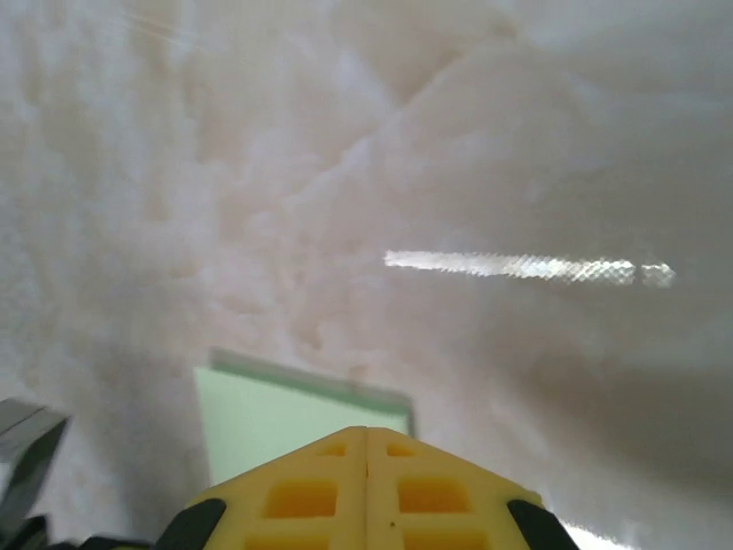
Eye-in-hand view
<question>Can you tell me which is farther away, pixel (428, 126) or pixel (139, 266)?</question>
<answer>pixel (139, 266)</answer>
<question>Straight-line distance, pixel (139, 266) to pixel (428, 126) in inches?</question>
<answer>5.9 inches</answer>
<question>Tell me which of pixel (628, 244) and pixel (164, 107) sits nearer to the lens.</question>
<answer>pixel (628, 244)</answer>
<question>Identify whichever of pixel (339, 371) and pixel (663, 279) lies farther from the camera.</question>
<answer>pixel (339, 371)</answer>
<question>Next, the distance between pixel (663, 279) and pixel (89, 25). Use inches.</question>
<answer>9.7 inches</answer>
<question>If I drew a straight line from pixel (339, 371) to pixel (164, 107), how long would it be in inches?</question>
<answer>5.0 inches</answer>
